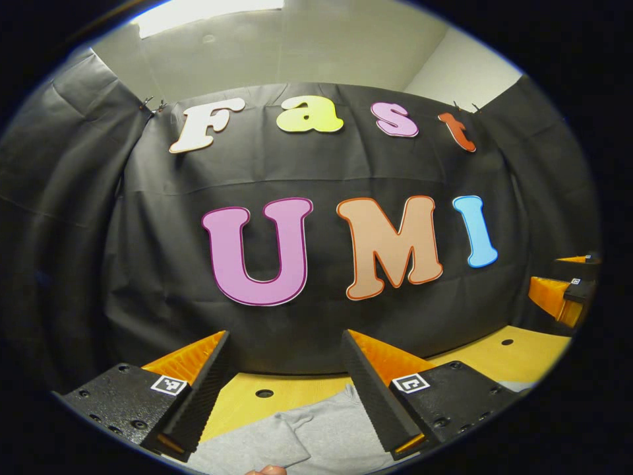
Q: Quick one: depth of the surface at (355, 250)?
A: The surface at (355, 250) sits 561 mm from the camera.
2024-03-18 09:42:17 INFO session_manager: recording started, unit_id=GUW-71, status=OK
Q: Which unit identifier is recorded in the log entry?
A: The recorded unit identifier is GUW-71.
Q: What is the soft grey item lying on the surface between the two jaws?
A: It is a piece of grey fabric, possibly a garment.
Q: Let me know the depth of the surface at (262, 326).
A: Seen from the camera, the surface at (262, 326) lies at a depth of 532 mm.
Q: Need depth of the surface at (146, 127) from the camera.
A: The surface at (146, 127) sits 566 mm from the camera.
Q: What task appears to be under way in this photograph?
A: The gripper appears to be positioned to handle or fold a piece of cloth.
Q: Could you estimate how far the black cloth wall at (161, 218) is from the camera?
A: The range from the camera to the black cloth wall at (161, 218) is 526 mm.
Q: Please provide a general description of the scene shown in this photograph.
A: A fisheye view shows a black and orange gripper above a light wooden surface on which a grey fabric item lies. Black cloth hangs behind it, bearing large colourful letters, and a pale ceiling with a bright light is visible above. Part of another black and orange device appears at the right edge.
